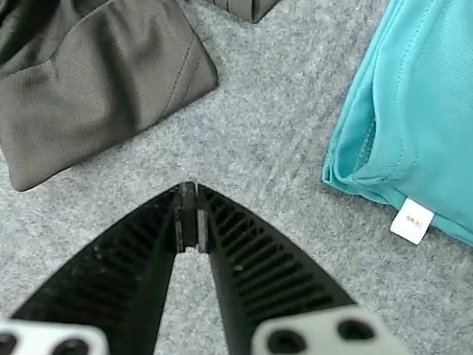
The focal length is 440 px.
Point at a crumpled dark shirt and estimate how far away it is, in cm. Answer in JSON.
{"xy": [81, 41], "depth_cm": 17.9}
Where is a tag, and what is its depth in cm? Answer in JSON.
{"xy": [413, 219], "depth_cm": 18.6}
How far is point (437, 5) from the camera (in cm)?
17.6
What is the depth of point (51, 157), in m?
0.180
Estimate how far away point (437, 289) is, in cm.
20.5
